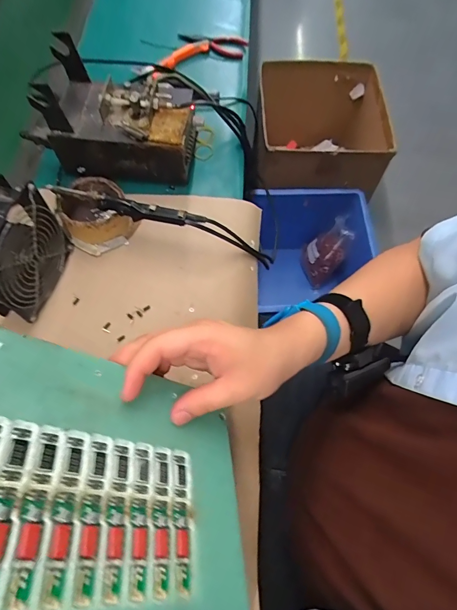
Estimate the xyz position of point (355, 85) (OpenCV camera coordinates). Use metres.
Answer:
(0.445, -0.765, 1.306)

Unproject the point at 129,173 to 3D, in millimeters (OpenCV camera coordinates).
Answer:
(-140, -184, 525)

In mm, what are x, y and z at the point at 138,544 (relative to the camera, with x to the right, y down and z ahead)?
(-58, 155, 223)

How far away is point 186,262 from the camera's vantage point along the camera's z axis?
19.09 inches

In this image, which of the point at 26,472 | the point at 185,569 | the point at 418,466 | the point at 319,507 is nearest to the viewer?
the point at 26,472

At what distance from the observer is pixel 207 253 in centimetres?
48.7

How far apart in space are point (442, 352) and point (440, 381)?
0.024 m

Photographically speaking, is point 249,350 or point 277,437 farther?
point 277,437

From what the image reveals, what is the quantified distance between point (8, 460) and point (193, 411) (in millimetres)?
134

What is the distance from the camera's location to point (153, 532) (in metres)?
0.234

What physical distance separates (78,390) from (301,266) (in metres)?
1.125

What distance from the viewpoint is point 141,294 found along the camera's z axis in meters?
0.456

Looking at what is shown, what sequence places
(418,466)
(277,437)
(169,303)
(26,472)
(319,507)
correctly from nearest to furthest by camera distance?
(26,472) < (418,466) < (319,507) < (169,303) < (277,437)

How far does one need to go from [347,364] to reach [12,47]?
2.859 feet

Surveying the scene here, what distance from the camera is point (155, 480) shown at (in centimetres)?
25.7

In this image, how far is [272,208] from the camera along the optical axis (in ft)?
4.024

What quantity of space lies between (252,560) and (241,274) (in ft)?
1.082

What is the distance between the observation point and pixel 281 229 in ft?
4.281

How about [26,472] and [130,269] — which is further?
[130,269]

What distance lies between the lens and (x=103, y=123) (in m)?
0.491

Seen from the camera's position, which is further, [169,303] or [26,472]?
[169,303]

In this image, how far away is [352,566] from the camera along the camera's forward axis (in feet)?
0.964

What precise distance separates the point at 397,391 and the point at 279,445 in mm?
263
